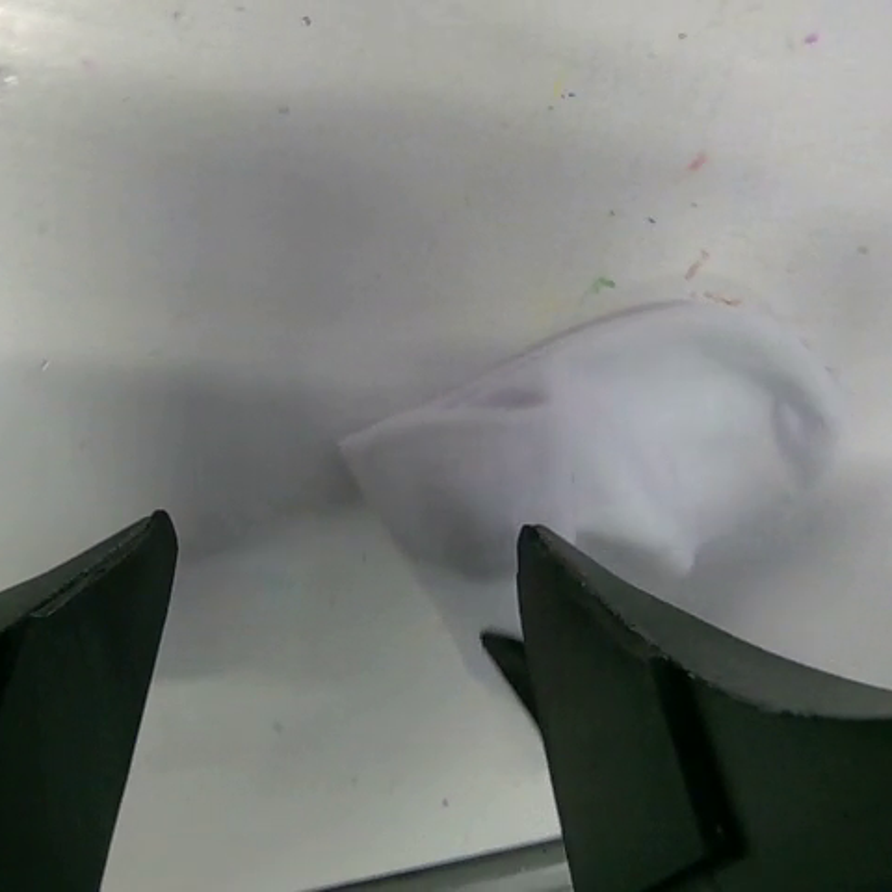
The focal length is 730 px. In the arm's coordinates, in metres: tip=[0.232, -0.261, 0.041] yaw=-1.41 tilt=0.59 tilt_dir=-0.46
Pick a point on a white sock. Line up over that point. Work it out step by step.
White sock: at (617, 448)
Where the gripper would land: (294, 463)
Error right in the picture ≈ 0.099 m
Error up in the picture ≈ -0.009 m, ignoring height (the point only appears above the landing spot because of the viewpoint)
Picture right, in the arm's axes = (cos(yaw), sin(yaw)) = (cos(-1.41), sin(-1.41)) = (0.160, -0.987)
Picture up, in the arm's axes = (-sin(yaw), cos(yaw)) = (0.987, 0.160)
Move = error right × picture right + error up × picture up = 0.099 × (0.160, -0.987) + (-0.009) × (0.987, 0.160) = (0.007, -0.099) m
New position = tip + move = (0.232, -0.261) + (0.007, -0.099) = (0.239, -0.360) m
Distance to move = √(0.007² + (-0.099)²) = 0.099 m
Lined up before moving (within 0.02 m)? 0.099 ≥ 0.02, so no
